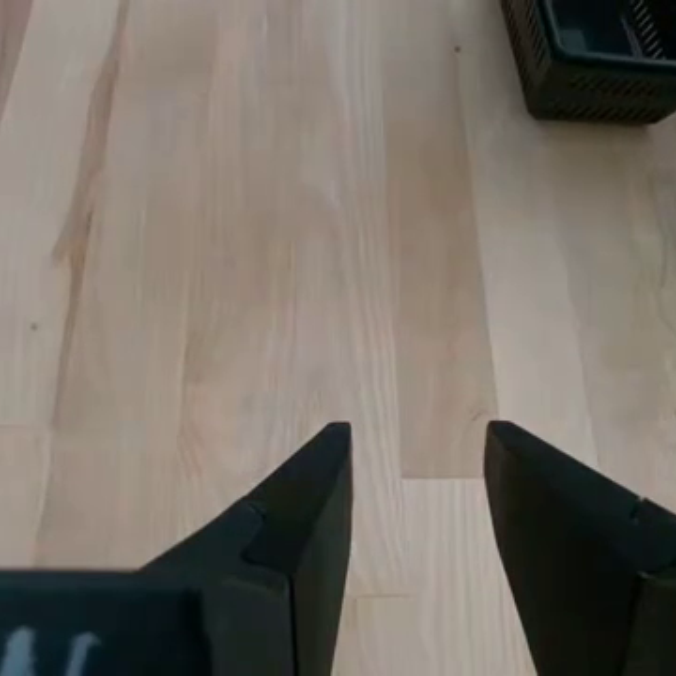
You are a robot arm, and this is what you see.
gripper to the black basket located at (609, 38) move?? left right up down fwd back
Right 14.6 centimetres / up 10.0 centimetres / forward 32.8 centimetres
